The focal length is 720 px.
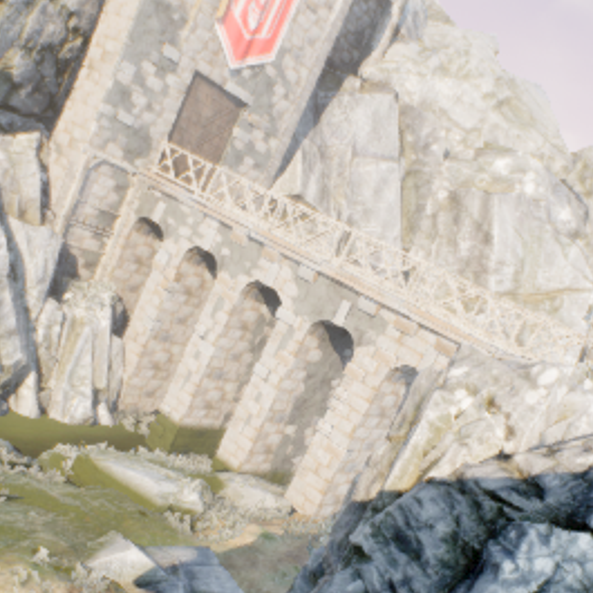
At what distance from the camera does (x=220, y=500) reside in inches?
792

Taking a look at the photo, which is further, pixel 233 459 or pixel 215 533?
pixel 233 459

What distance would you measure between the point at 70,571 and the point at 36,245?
13.2 meters

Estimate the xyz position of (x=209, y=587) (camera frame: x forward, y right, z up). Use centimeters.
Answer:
(1433, -183, -615)

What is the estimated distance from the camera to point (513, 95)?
139ft

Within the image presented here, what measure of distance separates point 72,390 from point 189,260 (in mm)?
5939

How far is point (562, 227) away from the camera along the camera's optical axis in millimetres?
37122

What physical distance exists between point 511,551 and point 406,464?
2621 mm

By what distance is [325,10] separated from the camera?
30.6 meters

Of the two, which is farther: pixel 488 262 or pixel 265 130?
pixel 488 262

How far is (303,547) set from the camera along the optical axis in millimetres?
17392

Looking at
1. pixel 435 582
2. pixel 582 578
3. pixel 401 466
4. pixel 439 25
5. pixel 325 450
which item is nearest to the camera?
pixel 582 578

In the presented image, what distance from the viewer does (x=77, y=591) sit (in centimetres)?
1271

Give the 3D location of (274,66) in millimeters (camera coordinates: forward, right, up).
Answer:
(29700, -863, 8745)

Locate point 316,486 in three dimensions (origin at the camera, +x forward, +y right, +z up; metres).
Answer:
(20.14, 0.59, -5.58)

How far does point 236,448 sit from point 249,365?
381cm

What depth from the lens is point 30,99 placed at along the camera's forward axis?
962 inches

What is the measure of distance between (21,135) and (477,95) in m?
23.7

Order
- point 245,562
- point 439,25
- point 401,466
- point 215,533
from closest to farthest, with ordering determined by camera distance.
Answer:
point 401,466 < point 245,562 < point 215,533 < point 439,25

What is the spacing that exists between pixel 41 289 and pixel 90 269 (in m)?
3.43

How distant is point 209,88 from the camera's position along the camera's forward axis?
92.1ft

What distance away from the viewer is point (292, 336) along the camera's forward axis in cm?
2170
